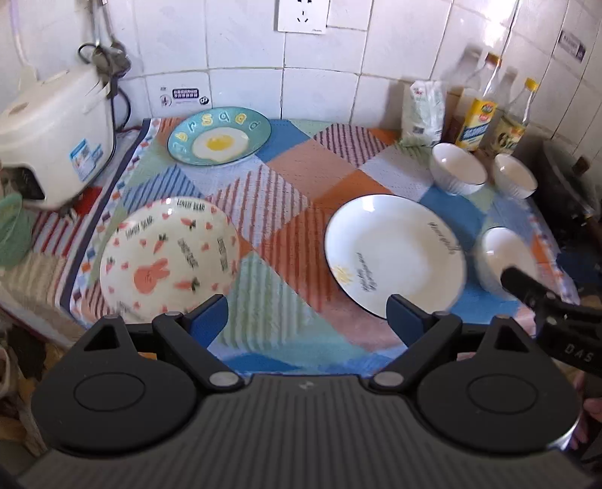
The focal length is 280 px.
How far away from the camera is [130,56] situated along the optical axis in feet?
1.360

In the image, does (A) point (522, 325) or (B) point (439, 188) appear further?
(B) point (439, 188)

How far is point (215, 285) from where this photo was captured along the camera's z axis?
32.9cm

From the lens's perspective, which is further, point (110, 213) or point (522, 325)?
point (110, 213)

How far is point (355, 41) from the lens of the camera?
1.411 feet

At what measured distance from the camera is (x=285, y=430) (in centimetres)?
4.5

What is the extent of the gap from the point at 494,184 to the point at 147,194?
70.1 centimetres

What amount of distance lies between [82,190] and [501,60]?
0.833 m

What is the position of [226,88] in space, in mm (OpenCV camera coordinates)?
(-159, -298, 507)

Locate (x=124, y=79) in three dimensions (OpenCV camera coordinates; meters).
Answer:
(-0.393, -0.338, 0.454)

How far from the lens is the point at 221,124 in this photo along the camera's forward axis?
0.539m

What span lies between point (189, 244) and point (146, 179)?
0.184 metres

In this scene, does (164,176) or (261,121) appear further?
(261,121)

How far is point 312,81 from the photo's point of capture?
0.504 metres

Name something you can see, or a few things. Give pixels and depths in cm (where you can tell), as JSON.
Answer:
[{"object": "white bag", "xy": [423, 113], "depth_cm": 49.2}, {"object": "rabbit plate", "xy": [167, 256], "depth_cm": 34.9}, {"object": "patchwork cloth", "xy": [301, 181], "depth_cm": 46.1}, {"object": "white plate", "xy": [395, 252], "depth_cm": 37.6}, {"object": "rice cooker", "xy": [57, 132]}, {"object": "egg plate", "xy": [220, 137], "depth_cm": 51.1}]

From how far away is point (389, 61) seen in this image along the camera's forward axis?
1.501ft

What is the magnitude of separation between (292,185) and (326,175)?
6.5 centimetres

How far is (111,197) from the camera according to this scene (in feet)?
1.342
